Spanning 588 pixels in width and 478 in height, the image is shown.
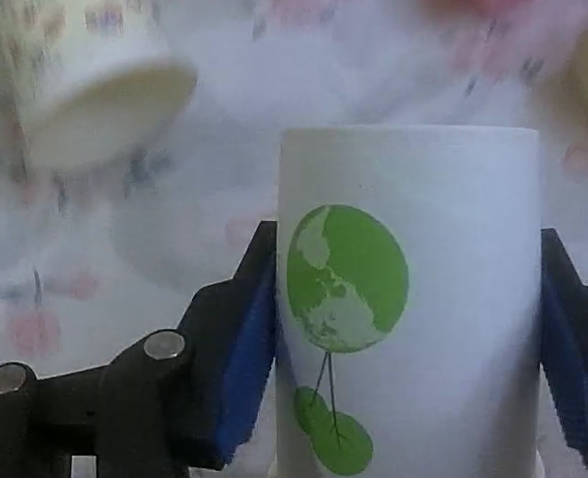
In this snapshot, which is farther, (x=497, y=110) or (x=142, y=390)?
(x=497, y=110)

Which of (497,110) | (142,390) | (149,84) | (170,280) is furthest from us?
(497,110)

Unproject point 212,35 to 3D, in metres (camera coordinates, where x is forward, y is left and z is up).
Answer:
(0.220, 0.036, 0.083)

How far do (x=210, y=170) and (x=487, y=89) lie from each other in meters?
0.130

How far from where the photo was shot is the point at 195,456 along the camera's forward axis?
77mm

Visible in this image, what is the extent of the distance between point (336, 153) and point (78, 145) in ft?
0.461

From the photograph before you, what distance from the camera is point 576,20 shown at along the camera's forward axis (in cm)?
24.5

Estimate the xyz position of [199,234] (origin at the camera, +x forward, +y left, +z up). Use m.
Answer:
(0.221, 0.038, 0.001)

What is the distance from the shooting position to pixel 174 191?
8.72 inches

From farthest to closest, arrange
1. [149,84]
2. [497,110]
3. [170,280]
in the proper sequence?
[497,110], [170,280], [149,84]

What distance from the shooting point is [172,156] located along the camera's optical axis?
0.725 ft

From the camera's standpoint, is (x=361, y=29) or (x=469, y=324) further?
(x=361, y=29)

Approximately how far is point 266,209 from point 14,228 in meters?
0.106

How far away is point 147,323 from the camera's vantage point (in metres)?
0.214

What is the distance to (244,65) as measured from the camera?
22.2cm

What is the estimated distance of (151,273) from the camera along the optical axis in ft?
0.713

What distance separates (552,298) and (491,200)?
22 mm

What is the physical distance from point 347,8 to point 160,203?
0.116 metres

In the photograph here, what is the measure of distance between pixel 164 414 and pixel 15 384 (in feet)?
0.089

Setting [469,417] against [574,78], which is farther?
[574,78]

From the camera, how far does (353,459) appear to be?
9.4 cm

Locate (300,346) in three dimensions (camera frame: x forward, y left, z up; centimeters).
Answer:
(9.8, -0.1, -1.9)

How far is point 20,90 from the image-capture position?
0.535 ft
